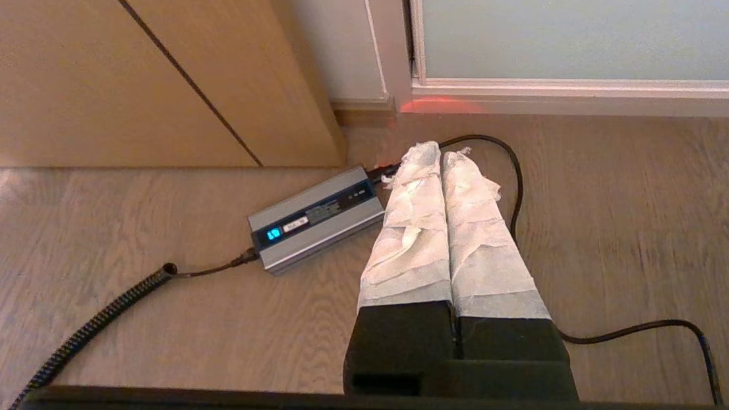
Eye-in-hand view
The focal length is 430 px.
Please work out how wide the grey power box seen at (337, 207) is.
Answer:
104 millimeters.
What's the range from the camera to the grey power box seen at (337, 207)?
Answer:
724 millimeters.
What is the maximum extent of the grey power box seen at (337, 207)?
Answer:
218 millimeters.
